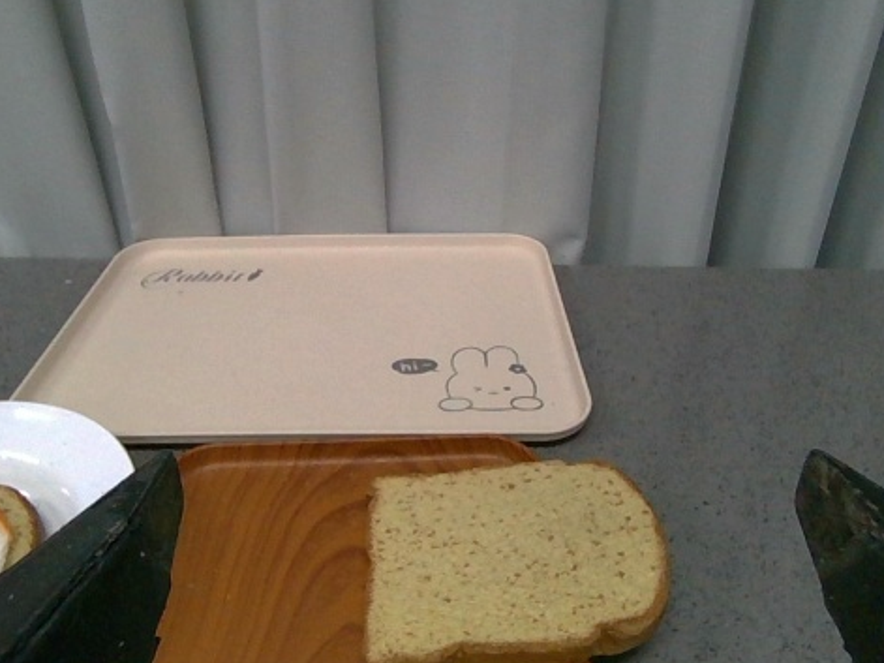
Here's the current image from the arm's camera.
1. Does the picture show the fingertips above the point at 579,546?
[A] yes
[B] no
A
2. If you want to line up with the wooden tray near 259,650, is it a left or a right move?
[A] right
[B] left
B
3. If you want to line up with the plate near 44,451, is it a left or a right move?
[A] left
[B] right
A
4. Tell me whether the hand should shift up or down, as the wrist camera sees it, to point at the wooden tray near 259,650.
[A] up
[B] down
B
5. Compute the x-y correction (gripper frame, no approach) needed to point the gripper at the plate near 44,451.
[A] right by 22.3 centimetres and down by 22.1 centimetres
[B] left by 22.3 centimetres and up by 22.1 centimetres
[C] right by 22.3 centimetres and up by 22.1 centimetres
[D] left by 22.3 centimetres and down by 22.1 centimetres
D
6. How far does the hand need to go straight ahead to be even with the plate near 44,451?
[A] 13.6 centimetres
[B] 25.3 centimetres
B
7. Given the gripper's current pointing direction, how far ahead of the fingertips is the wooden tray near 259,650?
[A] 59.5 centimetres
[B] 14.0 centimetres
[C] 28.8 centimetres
B
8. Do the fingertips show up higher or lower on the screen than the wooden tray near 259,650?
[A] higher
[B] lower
A
